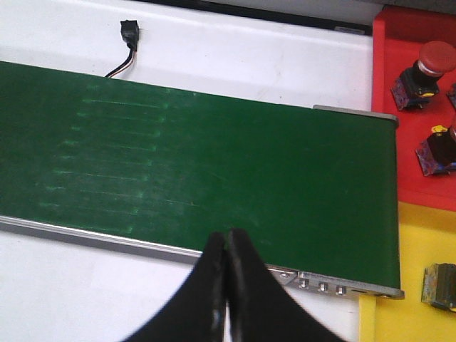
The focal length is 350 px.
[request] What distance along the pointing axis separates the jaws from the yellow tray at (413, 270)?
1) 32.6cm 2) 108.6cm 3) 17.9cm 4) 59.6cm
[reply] 3) 17.9cm
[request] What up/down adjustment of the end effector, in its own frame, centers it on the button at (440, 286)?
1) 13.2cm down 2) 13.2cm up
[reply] 1) 13.2cm down
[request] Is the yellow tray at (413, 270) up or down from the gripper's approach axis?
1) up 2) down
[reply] 2) down
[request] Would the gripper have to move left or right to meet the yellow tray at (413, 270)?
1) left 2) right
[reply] 2) right
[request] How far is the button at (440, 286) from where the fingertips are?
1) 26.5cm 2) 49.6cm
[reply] 1) 26.5cm
